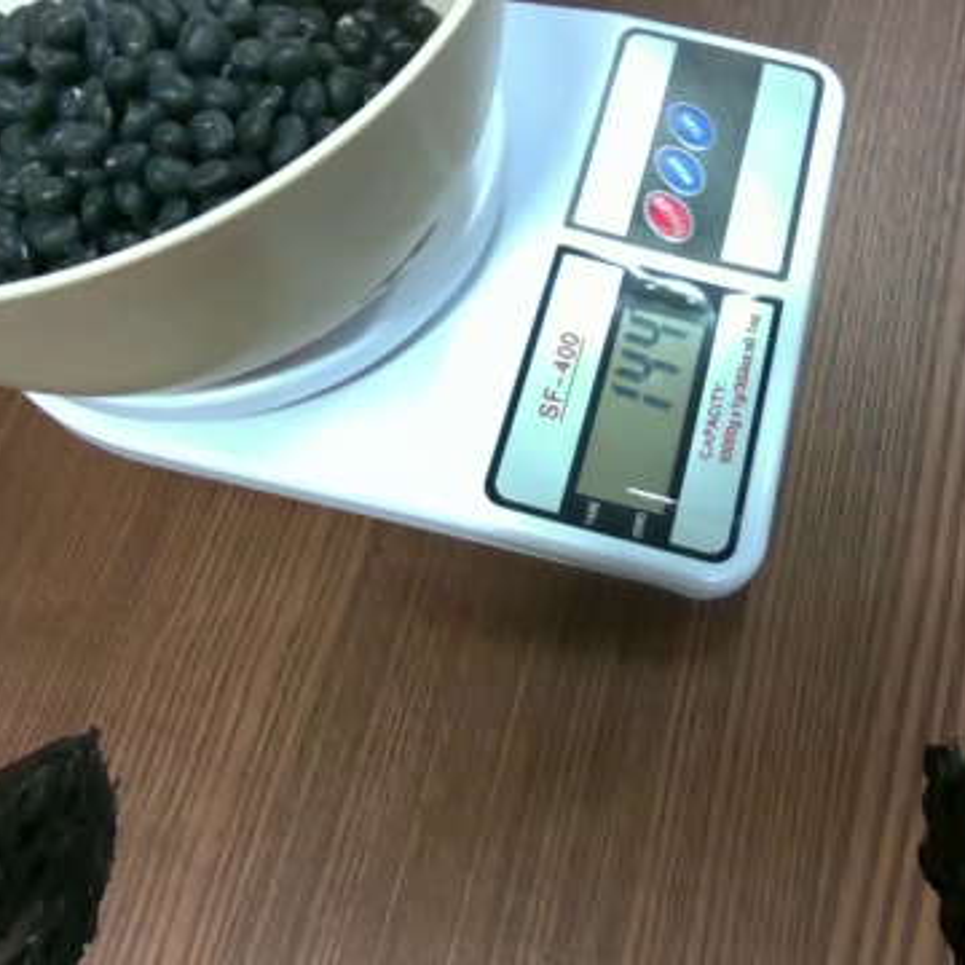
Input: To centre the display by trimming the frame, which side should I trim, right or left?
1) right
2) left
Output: 2
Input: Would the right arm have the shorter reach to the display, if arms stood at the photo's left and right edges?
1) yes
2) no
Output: 1
